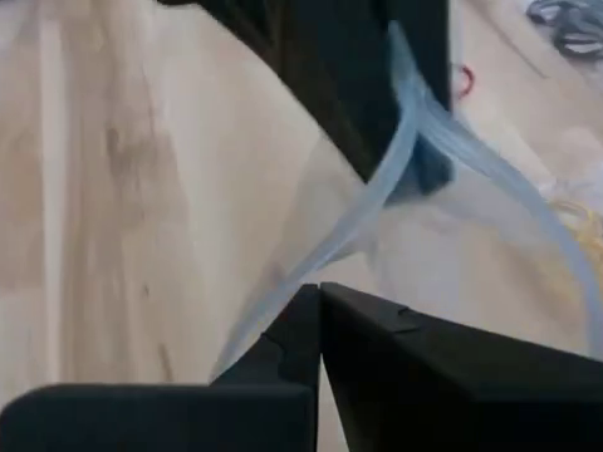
[request] Is the surface at [19, 333] located more distant from the camera compared to the surface at [268, 133]?
[reply] No.
[request] Compute the norm of the vector from the surface at [260, 322] to the surface at [570, 222]. Measure in cm. Reply in plain English.
[reply] The segment joining the surface at [260, 322] and the surface at [570, 222] has a length of 18.7 centimetres.
[request] Report the depth value at the surface at [570, 222]. Measure in cm. Reply in plain English.
[reply] The z-distance from the camera to the surface at [570, 222] is 24.2 centimetres.
[request] Tell me if the surface at [132, 217] is beyond 20 centimetres from the camera.
[reply] Yes.
[request] For the surface at [260, 322] and the surface at [34, 87], which is farther from the camera? Reply in plain English.
[reply] Of the surface at [260, 322] and the surface at [34, 87], the one farther from the camera is the surface at [34, 87].
[request] Is the surface at [318, 152] more than 57 centimetres from where the picture was taken?
[reply] No.
[request] The surface at [268, 133] is how far from the surface at [318, 152], in cm? Reply in plain English.
[reply] The straight-line distance between the surface at [318, 152] and the surface at [268, 133] is 3.8 centimetres.
